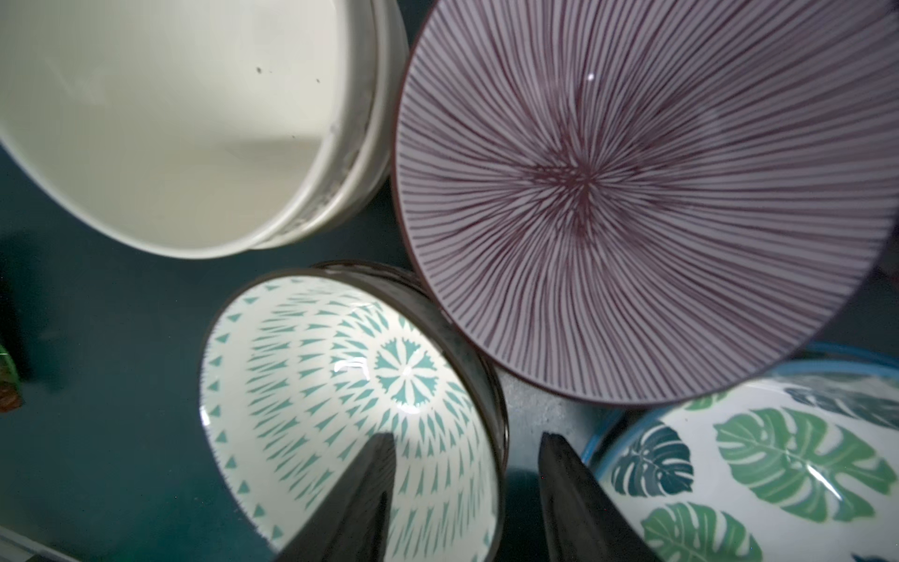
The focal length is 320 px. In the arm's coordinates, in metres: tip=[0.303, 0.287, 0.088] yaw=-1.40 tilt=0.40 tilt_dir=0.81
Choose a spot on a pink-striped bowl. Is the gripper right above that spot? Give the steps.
Pink-striped bowl: pixel (632, 194)
Where the gripper would land: (496, 361)
Gap right in the image ≈ 0.047 m
Gap up in the image ≈ 0.075 m
Image right, in the arm's axes = (cos(yaw), sin(yaw)) = (cos(-1.40), sin(-1.40)) = (0.170, -0.985)
Image up, in the arm's axes = (-sin(yaw), cos(yaw)) = (0.985, 0.170)
Move = gap right * image right + gap up * image up = 0.047 * (0.170, -0.985) + 0.075 * (0.985, 0.170) = (0.082, -0.034) m
Target = tip + move = (0.303, 0.287) + (0.082, -0.034) = (0.385, 0.253) m
Length of the move = sqrt(0.082^2 + (-0.034)^2) = 0.089 m
Lined up (within 0.02 m)? 0.089 >= 0.02, so no
